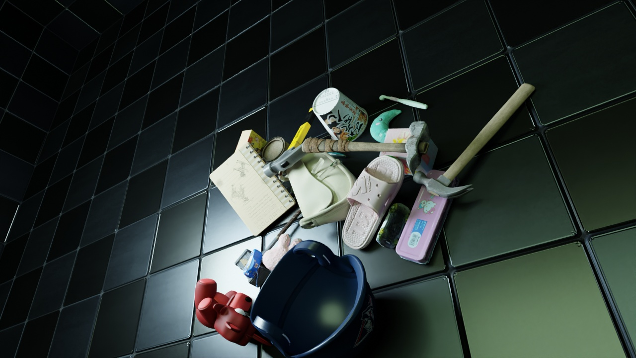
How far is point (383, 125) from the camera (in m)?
1.177
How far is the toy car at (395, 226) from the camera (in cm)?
103.3
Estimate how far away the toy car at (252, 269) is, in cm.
115.6
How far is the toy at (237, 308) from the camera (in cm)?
111.6
